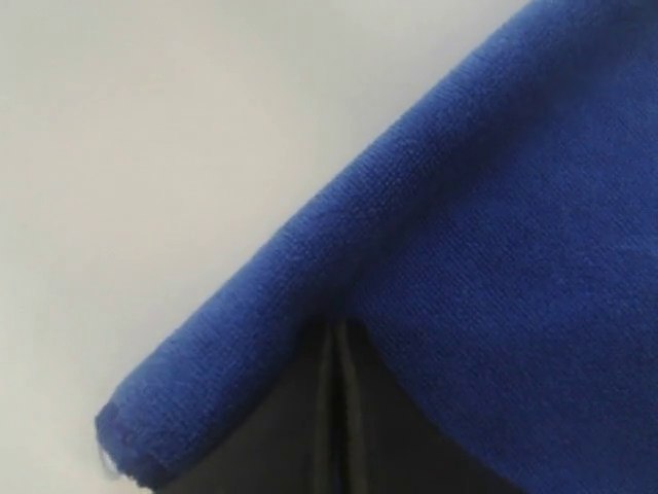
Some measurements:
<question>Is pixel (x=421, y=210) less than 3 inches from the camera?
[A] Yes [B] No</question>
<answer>B</answer>
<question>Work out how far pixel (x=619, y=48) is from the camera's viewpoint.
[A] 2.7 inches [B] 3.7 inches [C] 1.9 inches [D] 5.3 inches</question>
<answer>D</answer>
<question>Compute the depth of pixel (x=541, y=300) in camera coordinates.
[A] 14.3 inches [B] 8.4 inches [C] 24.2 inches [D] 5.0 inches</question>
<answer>D</answer>
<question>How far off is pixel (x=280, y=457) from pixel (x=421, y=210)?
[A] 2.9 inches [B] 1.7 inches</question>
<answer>A</answer>
